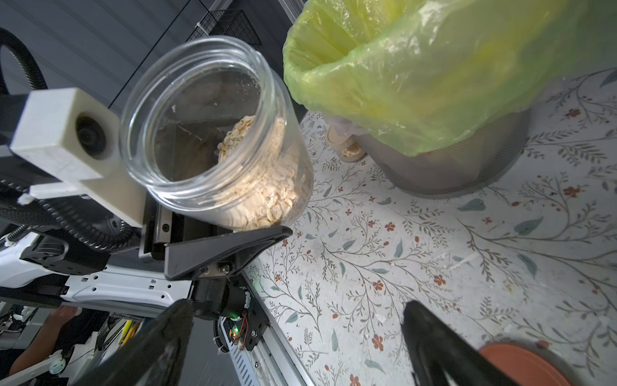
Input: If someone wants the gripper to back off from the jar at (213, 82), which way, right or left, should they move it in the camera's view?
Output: right
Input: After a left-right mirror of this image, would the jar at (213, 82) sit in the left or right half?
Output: right
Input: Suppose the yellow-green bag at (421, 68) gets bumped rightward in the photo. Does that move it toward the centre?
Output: no
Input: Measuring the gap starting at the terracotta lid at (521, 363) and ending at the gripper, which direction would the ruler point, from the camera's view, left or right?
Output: left
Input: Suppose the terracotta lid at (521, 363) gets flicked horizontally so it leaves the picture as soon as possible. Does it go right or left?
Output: right
